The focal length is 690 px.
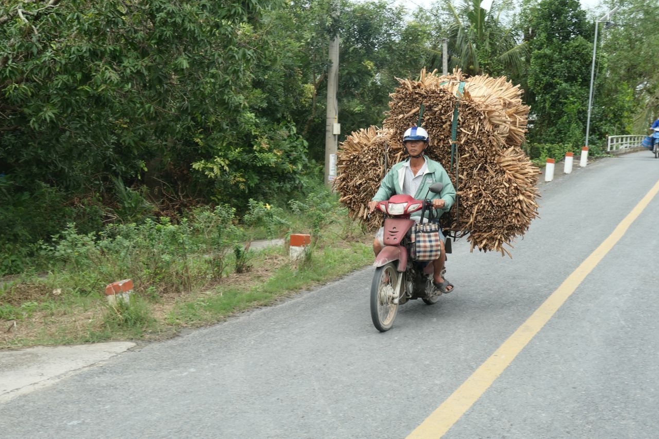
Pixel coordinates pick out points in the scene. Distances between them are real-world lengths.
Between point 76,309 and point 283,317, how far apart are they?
7.15ft

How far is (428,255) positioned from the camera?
648cm

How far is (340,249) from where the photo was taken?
10.6m

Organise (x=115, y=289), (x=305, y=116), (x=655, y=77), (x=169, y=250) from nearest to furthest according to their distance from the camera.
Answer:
1. (x=115, y=289)
2. (x=169, y=250)
3. (x=305, y=116)
4. (x=655, y=77)

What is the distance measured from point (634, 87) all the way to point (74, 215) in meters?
39.6

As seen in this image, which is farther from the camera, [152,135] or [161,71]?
[152,135]

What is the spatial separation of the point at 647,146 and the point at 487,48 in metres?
8.33

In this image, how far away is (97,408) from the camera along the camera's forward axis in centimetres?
447

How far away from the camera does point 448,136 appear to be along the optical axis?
23.3ft

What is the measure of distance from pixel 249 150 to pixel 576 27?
1968 cm

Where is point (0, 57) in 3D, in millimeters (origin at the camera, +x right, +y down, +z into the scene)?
(-4170, -2059, 8681)

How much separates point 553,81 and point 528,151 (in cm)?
512

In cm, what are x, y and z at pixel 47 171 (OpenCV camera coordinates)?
(-490, -83, 1190)

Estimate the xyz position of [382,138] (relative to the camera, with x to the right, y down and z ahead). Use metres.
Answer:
(0.58, -0.89, 7.54)

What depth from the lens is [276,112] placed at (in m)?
19.1

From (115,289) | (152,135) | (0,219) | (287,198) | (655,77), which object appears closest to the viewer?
(115,289)

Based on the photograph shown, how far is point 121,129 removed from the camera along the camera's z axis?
12.9 m

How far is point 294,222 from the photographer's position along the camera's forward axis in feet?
47.3

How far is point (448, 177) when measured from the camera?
6.82m

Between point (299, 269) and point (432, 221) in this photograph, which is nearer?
point (432, 221)

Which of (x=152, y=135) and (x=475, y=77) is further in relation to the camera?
(x=152, y=135)

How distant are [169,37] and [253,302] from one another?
12.5 feet

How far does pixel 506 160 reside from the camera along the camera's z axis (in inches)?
269
